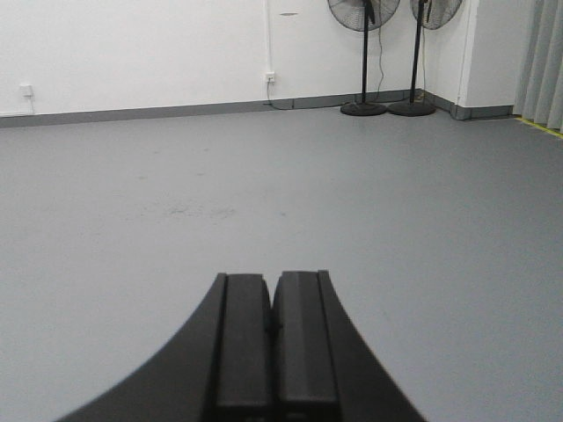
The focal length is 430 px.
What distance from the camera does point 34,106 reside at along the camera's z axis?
375.6 cm

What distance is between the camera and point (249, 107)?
392.5cm

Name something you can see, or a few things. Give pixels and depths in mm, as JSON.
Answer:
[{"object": "grey curtain", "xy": [541, 61], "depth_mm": 3035}, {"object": "white wall", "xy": [133, 45], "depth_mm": 3626}]

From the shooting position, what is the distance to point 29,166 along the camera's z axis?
2.890m

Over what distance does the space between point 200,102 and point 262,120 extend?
0.636m

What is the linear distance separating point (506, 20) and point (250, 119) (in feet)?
6.614

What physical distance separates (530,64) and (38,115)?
3.923 m

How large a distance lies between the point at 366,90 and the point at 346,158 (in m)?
1.264

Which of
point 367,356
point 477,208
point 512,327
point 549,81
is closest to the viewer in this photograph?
point 367,356

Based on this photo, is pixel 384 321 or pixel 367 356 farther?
pixel 384 321

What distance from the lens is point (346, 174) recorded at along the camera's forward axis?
8.309 feet

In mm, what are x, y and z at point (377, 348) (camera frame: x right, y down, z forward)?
(317, 474, 1316)

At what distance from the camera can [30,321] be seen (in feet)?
4.920

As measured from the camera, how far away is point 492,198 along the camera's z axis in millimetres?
2172

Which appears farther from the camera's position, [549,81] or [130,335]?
[549,81]

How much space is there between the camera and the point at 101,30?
3557 mm

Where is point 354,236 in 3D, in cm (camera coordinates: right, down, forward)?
(36.0, 20.0, 189.4)

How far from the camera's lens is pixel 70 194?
2450 millimetres
